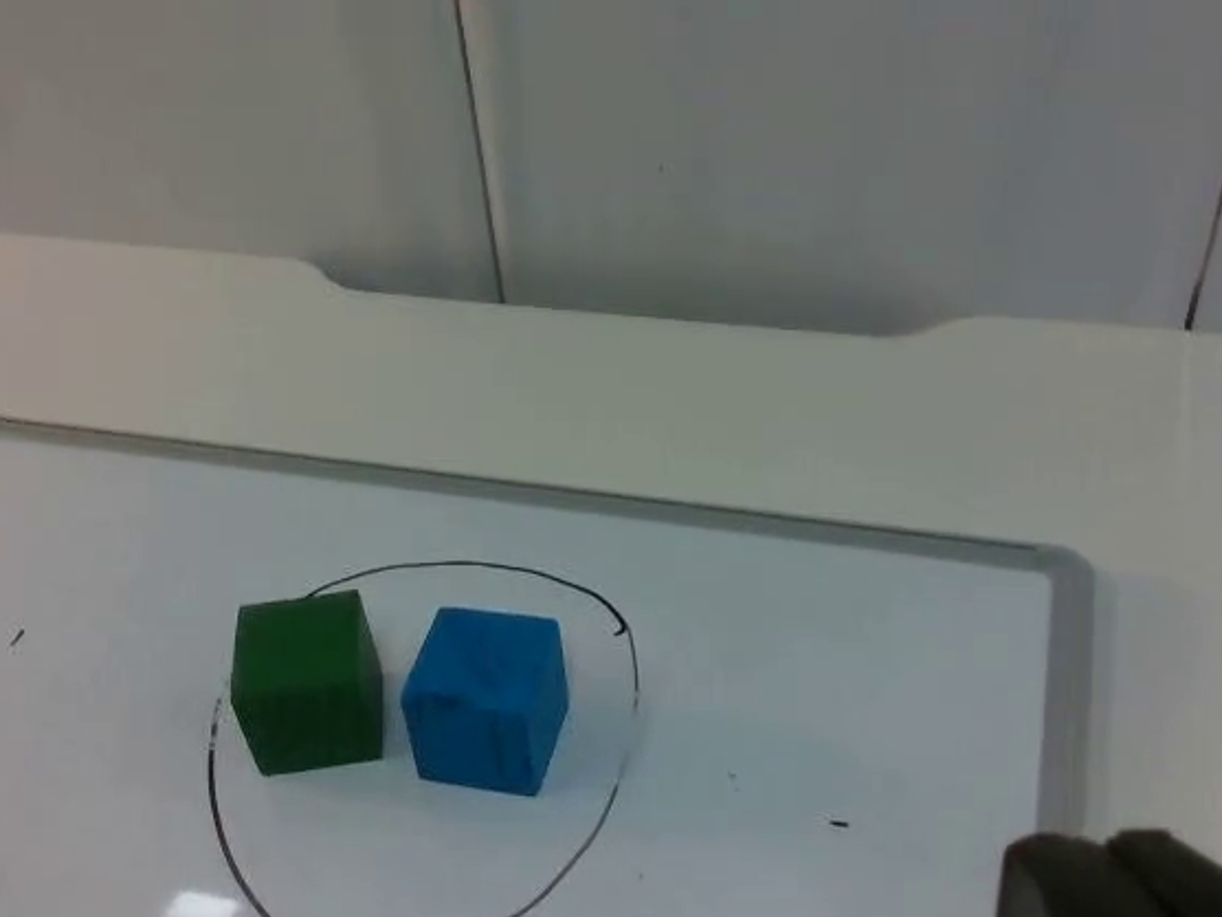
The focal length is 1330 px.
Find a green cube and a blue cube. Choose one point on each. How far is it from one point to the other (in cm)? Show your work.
Green cube: at (306, 685), depth ~ 50.4 cm
Blue cube: at (482, 695), depth ~ 49.0 cm
Gap across the image ~ 6.7 cm
Depth gap = 50.4 - 49.0 = 1.4 cm
Straight-line distance = sqrt(gap across the image**2 + depth gap**2) = sqrt(6.7**2 + 1.4**2) = 6.8 cm
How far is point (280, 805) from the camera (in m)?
0.527
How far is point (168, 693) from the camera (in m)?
0.576
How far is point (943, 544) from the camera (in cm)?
61.0
